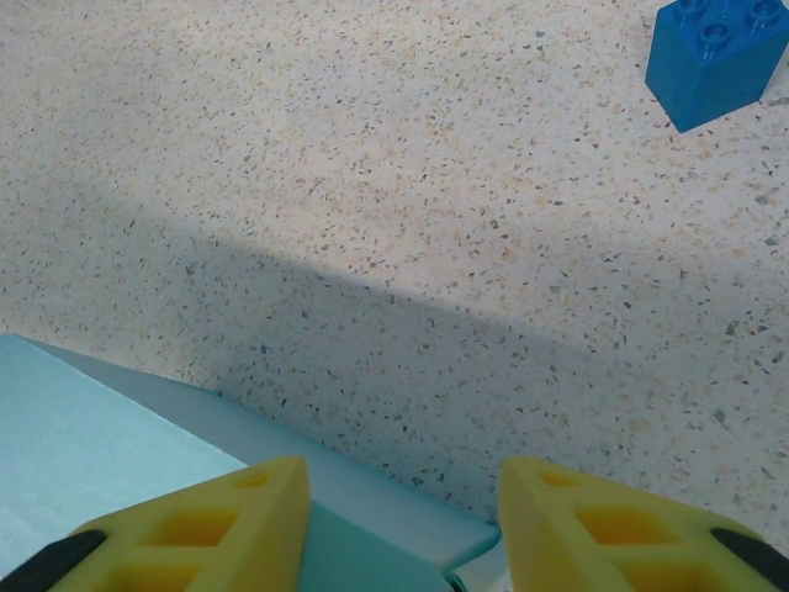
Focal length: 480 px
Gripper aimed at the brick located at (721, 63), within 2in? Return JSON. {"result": false}
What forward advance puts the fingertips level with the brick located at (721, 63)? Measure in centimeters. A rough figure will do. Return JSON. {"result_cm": 12}
